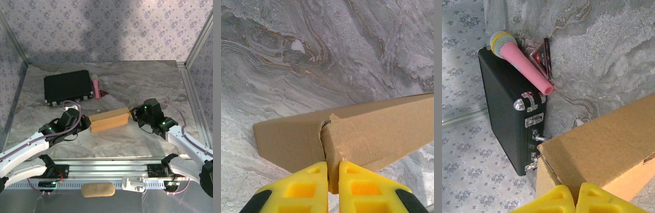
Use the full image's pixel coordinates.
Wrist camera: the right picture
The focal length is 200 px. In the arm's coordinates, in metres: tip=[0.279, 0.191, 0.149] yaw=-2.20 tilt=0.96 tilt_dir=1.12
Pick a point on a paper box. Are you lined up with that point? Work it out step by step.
Paper box: at (624, 136)
Spot straight below the gripper: (620, 167)
Offset right in the image ≈ -0.014 m (as if seen from straight overhead; perspective puts the point's pixel right of the landing spot)
Offset up in the image ≈ 0.004 m
Image right, in the arm's axes = (cos(yaw), sin(yaw)) = (cos(-2.20), sin(-2.20)) = (-0.589, -0.808)
Image up, in the arm's axes = (-sin(yaw), cos(yaw)) = (0.808, -0.589)
Move = offset right * image right + offset up * image up = -0.014 * (-0.589, -0.808) + 0.004 * (0.808, -0.589) = (0.011, 0.009) m
Target = tip + move = (0.279, 0.191) + (0.011, 0.009) = (0.290, 0.200) m
Distance to move = sqrt(0.011^2 + 0.009^2) = 0.014 m
Lined up (within 0.02 m)? 0.014 < 0.02, so yes
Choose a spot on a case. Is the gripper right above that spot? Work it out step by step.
Case: at (508, 111)
Spot straight below the gripper: (620, 167)
Offset right in the image ≈ -0.309 m
Offset up in the image ≈ -0.119 m (as if seen from straight overhead; perspective puts the point's pixel above the landing spot)
Image right, in the arm's axes = (cos(yaw), sin(yaw)) = (cos(-2.20), sin(-2.20)) = (-0.589, -0.808)
Image up, in the arm's axes = (-sin(yaw), cos(yaw)) = (0.808, -0.589)
Move = offset right * image right + offset up * image up = -0.309 * (-0.589, -0.808) + (-0.119) * (0.808, -0.589) = (0.086, 0.320) m
Target = tip + move = (0.279, 0.191) + (0.086, 0.320) = (0.365, 0.511) m
Distance to move = sqrt(0.086^2 + 0.320^2) = 0.331 m
Lined up (within 0.02 m)? 0.331 >= 0.02, so no
